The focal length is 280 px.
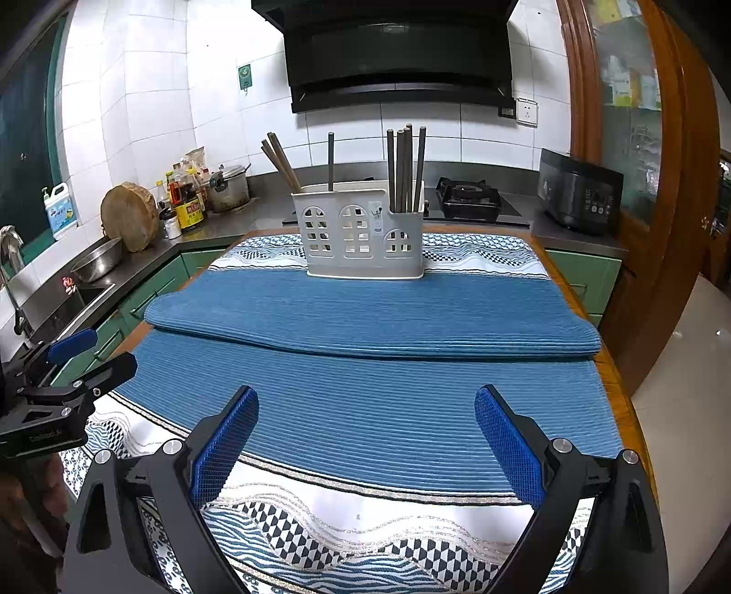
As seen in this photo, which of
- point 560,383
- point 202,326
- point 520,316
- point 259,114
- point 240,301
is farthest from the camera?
point 259,114

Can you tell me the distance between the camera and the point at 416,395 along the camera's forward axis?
265 millimetres

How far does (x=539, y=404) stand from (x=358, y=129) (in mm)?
1176

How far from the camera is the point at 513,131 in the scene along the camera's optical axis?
875 millimetres

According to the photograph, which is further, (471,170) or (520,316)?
(471,170)

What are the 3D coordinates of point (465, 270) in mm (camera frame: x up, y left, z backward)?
(66, -166, -439)

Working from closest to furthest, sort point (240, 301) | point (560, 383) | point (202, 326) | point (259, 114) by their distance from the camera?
point (560, 383) < point (202, 326) < point (240, 301) < point (259, 114)

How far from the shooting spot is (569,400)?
22.6cm

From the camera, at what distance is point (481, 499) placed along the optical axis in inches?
6.70

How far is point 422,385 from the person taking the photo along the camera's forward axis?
0.900 ft

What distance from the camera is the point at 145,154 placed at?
0.81 meters

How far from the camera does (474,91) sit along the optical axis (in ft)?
2.54

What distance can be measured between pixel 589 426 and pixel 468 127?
45.08 inches

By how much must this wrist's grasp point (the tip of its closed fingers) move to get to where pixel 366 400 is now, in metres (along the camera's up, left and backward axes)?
(-0.051, -0.001, -0.137)

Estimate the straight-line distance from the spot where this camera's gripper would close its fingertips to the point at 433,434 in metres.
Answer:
0.14

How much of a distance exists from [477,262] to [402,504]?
39.9cm

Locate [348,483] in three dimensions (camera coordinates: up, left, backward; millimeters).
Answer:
(-140, 13, -198)

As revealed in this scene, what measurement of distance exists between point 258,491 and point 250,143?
1.39m

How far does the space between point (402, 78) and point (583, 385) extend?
114.2cm

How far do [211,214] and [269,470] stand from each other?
48.32 inches

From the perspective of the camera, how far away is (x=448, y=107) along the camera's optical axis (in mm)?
882

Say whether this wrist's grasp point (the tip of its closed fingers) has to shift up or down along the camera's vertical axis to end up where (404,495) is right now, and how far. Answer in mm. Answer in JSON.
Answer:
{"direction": "down", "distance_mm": 108}

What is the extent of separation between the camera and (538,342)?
27.4 centimetres

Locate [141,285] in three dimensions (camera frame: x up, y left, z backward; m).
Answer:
(0.085, 0.737, -0.717)

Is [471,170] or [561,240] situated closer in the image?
[561,240]

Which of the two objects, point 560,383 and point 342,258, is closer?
point 560,383

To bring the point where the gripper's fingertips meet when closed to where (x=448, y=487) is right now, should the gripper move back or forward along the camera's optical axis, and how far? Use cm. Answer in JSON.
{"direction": "forward", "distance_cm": 5.6}
